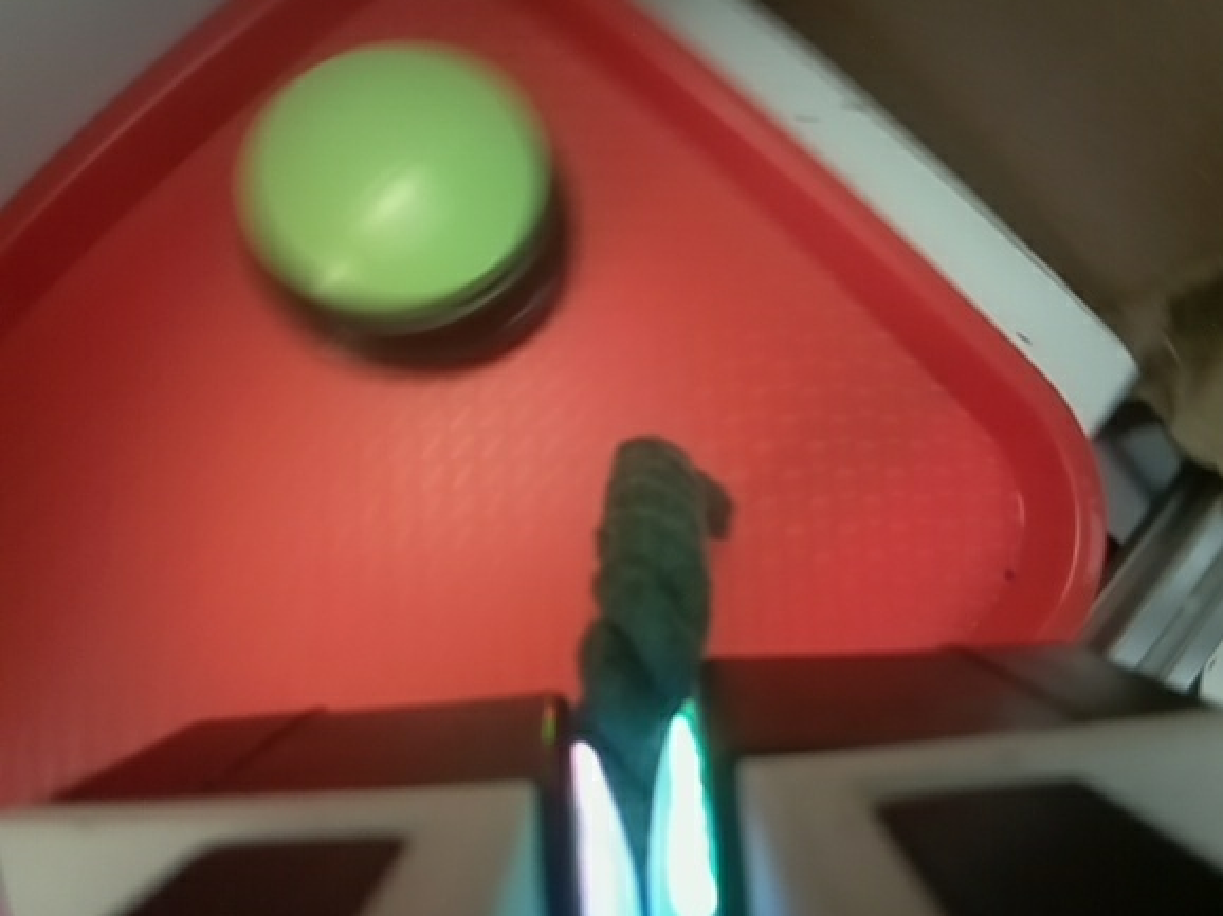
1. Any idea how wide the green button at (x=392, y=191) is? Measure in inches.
~2.8 in.
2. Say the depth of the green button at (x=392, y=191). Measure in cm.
~16.1 cm.
